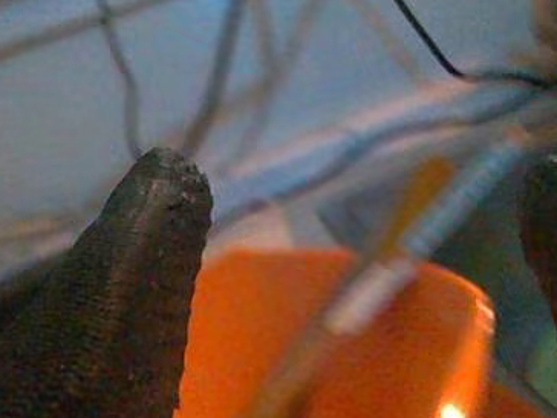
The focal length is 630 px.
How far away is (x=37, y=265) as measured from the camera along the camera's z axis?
51.9 cm

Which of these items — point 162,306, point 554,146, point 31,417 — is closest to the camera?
point 31,417

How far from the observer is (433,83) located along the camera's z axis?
1.811 feet

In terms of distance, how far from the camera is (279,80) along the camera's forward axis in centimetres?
53.3

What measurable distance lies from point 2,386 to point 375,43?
1.682ft

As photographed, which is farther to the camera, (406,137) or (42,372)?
(406,137)

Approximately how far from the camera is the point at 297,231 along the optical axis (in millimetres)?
477

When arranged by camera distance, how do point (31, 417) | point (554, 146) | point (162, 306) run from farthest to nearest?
point (554, 146) → point (162, 306) → point (31, 417)

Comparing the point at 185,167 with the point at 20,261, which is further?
the point at 20,261

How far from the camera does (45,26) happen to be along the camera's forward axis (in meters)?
0.476

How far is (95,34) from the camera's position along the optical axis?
49.0 centimetres

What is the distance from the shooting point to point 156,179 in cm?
8.9

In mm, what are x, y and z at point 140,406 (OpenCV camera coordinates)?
(-15, 22, 73)

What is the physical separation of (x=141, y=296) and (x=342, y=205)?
1.397 ft

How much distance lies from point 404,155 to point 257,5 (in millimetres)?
180

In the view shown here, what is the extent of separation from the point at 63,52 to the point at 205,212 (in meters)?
0.440

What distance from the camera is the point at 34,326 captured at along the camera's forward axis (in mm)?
67

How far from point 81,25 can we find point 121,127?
88 millimetres

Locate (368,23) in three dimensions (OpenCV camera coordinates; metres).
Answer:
(0.078, -0.161, 0.528)

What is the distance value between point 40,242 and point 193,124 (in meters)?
0.163

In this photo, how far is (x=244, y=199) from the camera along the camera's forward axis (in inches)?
21.60

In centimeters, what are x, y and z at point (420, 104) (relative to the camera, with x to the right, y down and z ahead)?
(12.9, -9.4, 55.4)

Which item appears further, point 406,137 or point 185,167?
point 406,137
